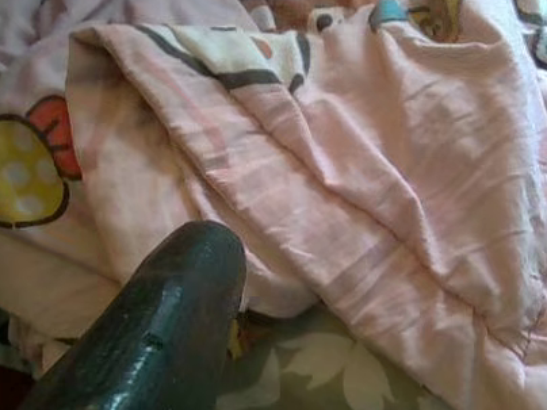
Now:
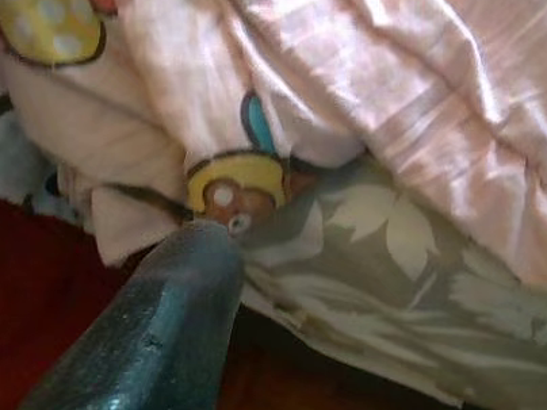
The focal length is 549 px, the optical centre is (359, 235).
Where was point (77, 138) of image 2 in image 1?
[32, 294]
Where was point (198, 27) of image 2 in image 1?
[158, 190]
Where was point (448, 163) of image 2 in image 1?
[399, 313]
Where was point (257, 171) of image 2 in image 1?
hidden
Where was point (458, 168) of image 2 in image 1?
[409, 318]
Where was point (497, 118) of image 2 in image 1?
[443, 269]
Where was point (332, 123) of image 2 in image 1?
[286, 278]
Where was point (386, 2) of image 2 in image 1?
[336, 162]
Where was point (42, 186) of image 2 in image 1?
out of view
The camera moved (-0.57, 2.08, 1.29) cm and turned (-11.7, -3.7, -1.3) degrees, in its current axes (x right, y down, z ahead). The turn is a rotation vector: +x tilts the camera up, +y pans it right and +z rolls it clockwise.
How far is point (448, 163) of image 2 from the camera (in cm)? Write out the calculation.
Match in image 1: (399, 313)
Lens distortion: small
Corrected for the turn = (399, 313) rotated by (11.7, 3.7, 1.3) degrees = (434, 202)
Shift in y = 202 - 163 = 39 px
Pixels from centre = 202 - 235 = -33 px
Depth = (focal length * move down - pixels from centre * move ahead) / shift = (549 * 2.08 - (-33) * 1.29) / 39 = (1141.92 - (-42.57)) / 39 = 1184.49 / 39 = 30.4 cm
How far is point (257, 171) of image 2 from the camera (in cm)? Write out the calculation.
Match in image 1: hidden, so can't triangulate
Depth by eye ≈ 29.4 cm
